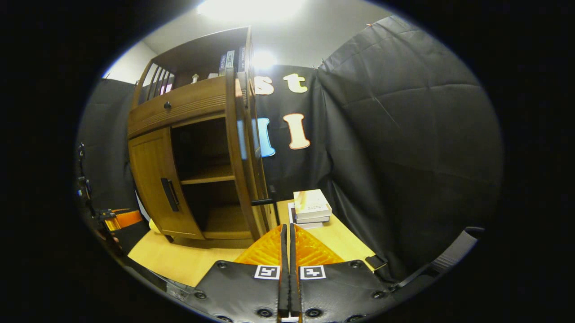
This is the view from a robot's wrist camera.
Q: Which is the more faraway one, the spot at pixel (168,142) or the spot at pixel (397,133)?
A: the spot at pixel (397,133)
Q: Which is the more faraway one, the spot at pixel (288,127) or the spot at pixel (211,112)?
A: the spot at pixel (288,127)
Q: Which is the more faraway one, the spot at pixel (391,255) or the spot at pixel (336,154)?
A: the spot at pixel (336,154)
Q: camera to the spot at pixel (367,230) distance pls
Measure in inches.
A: 32.6 inches
